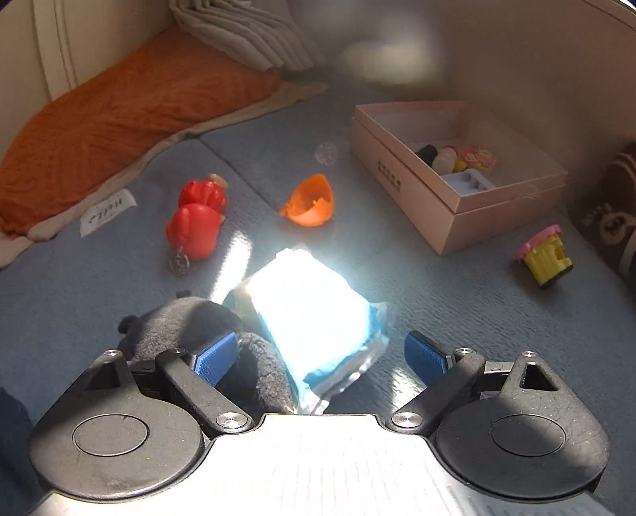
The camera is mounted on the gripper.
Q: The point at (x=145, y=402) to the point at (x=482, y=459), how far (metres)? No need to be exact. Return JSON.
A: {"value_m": 0.08}
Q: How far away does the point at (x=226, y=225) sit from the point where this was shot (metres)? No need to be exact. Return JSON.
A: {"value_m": 0.29}
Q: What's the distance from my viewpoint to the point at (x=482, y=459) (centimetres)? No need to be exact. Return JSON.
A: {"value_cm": 4}
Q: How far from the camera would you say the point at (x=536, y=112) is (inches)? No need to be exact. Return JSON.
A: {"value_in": 13}
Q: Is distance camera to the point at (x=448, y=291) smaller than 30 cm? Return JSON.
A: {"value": true}
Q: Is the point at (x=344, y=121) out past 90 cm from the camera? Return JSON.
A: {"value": false}
